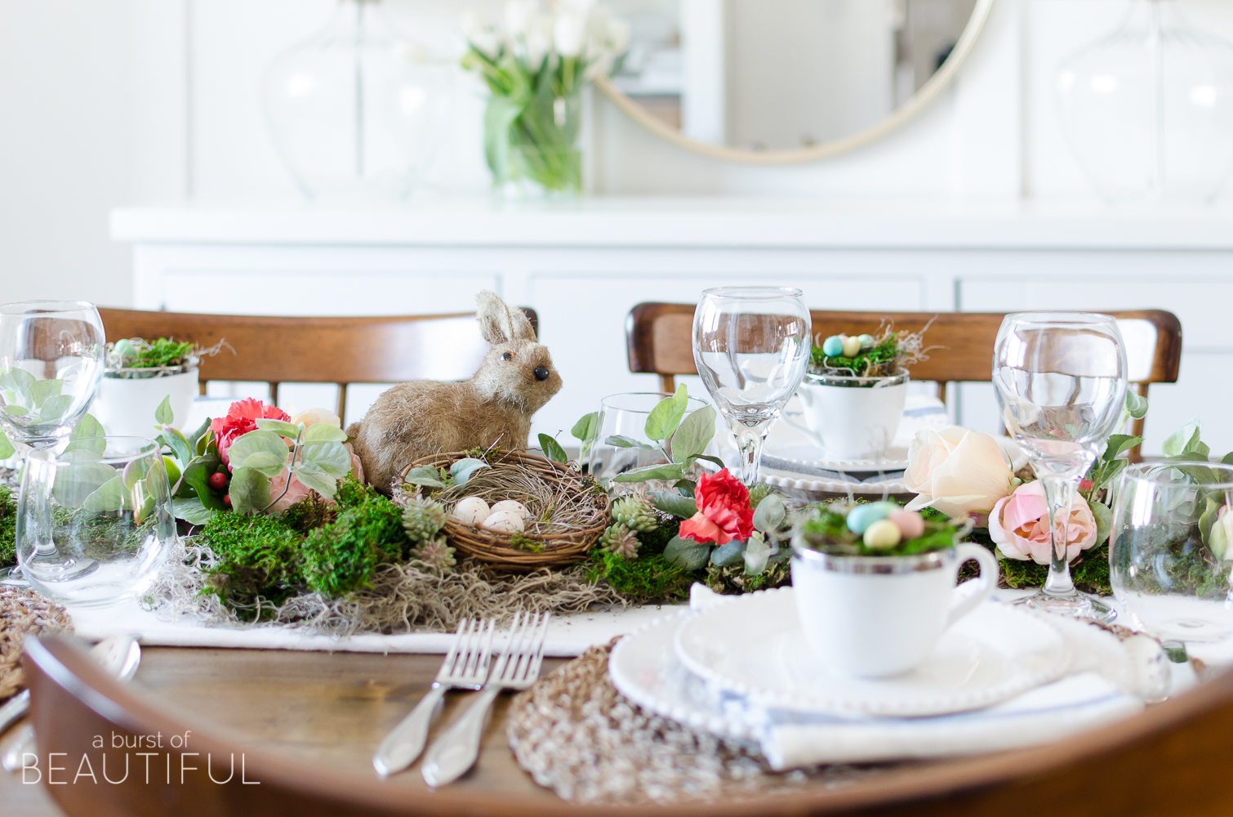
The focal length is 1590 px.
For the wine glass at (1061, 418), the width is 0.077 meters.
The wine glass at (1061, 418) lies at roughly 1.029 meters from the camera.
From the look of it, the burlap bunny figurine at (460, 401) is 1.230 meters from the camera.
The real-world length of the white saucer at (804, 680) comes to approximately 0.203 meters.
The white saucer at (804, 680) has a depth from the camera of 0.814 meters.
